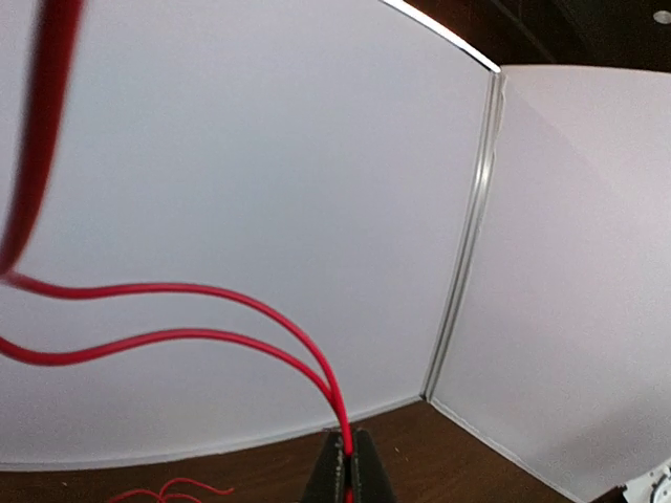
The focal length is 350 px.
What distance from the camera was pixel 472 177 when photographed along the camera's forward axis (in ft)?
2.860

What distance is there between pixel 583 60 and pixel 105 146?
10.520ft

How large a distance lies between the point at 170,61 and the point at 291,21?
0.218m

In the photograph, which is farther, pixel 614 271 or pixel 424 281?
pixel 424 281

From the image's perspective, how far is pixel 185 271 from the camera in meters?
0.529

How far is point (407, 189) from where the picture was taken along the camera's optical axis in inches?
29.54

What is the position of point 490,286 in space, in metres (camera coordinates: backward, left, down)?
(-0.849, -0.372, 0.063)

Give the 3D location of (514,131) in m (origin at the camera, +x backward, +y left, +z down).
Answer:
(-0.781, -0.429, -0.329)

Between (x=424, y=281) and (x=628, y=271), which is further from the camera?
(x=424, y=281)

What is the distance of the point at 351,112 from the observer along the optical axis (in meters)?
0.622

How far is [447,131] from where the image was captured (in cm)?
77.7

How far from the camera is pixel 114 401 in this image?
496 millimetres

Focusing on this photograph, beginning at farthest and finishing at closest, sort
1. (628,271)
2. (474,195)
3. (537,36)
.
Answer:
(537,36), (474,195), (628,271)

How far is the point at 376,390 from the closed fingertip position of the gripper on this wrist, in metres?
0.831

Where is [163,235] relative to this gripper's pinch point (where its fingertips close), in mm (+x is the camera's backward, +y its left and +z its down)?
(-400, 279, -94)

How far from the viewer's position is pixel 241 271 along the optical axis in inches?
23.04

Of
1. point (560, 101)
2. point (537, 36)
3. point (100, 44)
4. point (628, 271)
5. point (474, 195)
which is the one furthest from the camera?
point (537, 36)

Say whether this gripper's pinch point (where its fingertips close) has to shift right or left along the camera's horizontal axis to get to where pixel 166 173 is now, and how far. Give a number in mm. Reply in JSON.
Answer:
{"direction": "left", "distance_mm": 267}

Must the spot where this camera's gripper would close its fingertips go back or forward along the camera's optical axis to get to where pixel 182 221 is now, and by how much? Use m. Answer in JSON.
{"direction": "forward", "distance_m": 0.413}

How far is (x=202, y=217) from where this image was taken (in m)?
0.523

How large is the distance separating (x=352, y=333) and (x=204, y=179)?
0.453 metres

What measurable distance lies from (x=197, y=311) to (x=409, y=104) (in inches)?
23.03

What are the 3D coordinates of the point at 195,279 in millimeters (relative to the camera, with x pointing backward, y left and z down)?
(-541, 243, 28)

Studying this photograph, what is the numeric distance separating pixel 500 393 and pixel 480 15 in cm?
249.9

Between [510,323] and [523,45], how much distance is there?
8.226 ft

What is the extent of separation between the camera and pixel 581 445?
0.606 m

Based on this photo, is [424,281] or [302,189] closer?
[302,189]
